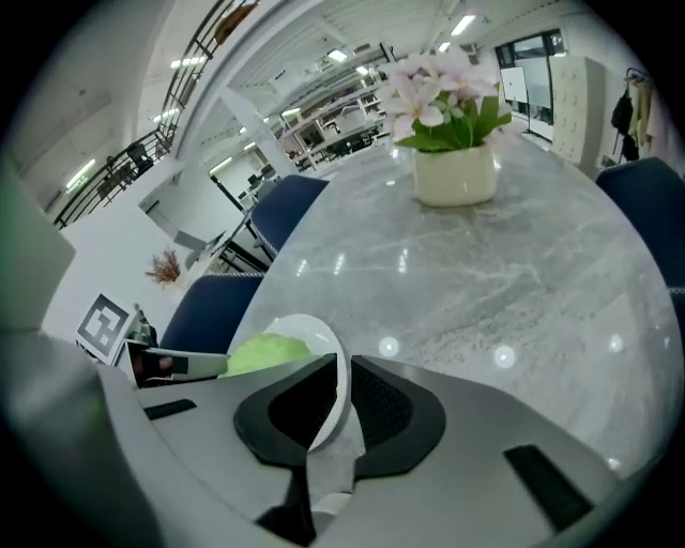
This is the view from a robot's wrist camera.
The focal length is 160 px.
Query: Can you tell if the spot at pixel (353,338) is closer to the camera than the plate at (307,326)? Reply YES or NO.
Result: YES
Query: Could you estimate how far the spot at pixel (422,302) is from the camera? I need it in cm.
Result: about 15.0 centimeters
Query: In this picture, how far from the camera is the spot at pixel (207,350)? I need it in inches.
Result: about 11.2 inches
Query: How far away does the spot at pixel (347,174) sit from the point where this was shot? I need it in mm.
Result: about 483 millimeters
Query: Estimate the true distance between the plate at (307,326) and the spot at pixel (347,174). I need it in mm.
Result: about 502 millimeters
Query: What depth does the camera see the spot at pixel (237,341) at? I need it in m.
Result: about 0.244 meters
